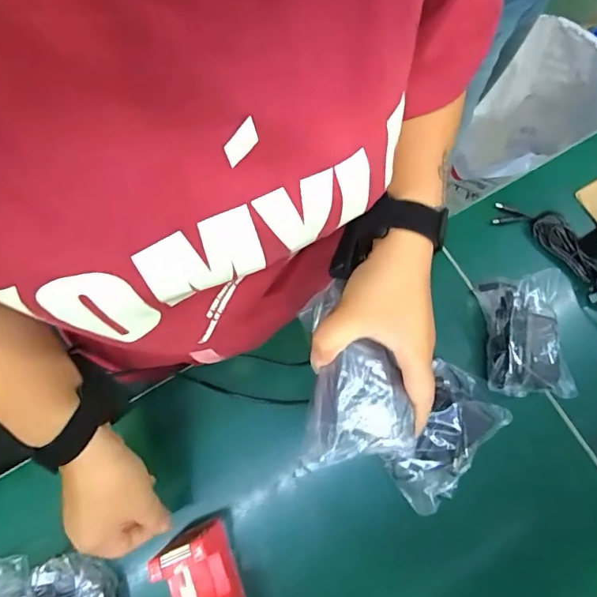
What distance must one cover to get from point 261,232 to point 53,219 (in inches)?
3.46

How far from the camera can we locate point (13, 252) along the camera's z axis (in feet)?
0.631

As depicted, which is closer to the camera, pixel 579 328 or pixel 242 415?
pixel 242 415

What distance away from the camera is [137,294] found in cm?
22.3

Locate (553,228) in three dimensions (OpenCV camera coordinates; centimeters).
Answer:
(28.9, -8.1, 52.4)

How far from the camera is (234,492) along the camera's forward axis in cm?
47.7

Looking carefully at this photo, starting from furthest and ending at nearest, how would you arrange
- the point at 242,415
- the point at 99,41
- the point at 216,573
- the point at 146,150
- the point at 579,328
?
the point at 579,328 → the point at 242,415 → the point at 216,573 → the point at 146,150 → the point at 99,41

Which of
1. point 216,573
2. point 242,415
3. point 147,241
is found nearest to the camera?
point 147,241

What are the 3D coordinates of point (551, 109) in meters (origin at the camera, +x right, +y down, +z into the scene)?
(0.591, -0.444, 1.060)

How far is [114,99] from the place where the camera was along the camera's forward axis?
168 mm

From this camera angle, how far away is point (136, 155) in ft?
0.605

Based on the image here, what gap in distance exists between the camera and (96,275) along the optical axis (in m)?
0.207

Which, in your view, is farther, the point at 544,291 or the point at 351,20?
the point at 544,291

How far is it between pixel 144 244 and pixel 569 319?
0.512m

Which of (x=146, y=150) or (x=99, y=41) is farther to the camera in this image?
(x=146, y=150)

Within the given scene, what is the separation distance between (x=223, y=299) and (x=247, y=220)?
0.329ft

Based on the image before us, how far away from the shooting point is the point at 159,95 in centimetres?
17.3

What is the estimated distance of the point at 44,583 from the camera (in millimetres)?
444

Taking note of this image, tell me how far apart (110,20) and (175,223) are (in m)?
0.083

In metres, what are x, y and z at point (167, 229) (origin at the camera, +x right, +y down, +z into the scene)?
(-0.057, -0.031, 0.211)

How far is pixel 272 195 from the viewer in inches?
8.68

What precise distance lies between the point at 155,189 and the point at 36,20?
0.070 metres

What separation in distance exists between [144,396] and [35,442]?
131 millimetres
